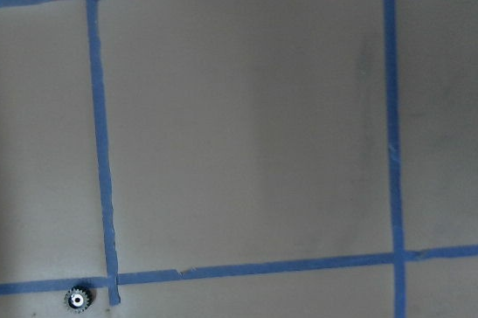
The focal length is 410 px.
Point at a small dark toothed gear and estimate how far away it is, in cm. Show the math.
Pixel: (79, 296)
Endpoints: (68, 308), (88, 288)
Size in the image = sqrt((88 - 68)**2 + (308 - 288)**2) = 28 px
Actual size ~ 2.4 cm
Distance = focal length * actual size / size in the image = 410 * 2.4 / 28 = 35.1 cm
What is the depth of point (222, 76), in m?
0.34
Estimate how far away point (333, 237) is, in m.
0.35
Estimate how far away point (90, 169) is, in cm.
34.2
